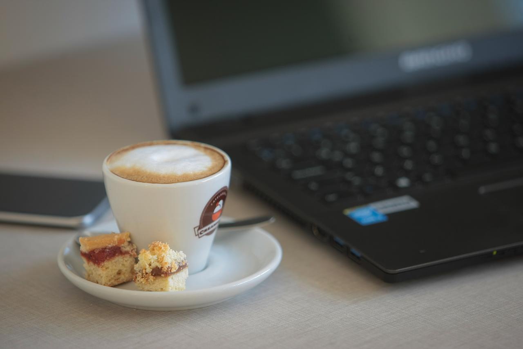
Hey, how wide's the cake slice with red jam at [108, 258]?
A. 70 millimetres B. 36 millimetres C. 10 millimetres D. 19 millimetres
B
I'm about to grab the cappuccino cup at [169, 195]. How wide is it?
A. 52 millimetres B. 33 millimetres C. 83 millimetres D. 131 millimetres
C
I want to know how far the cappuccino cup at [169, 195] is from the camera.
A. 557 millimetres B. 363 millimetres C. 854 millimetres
A
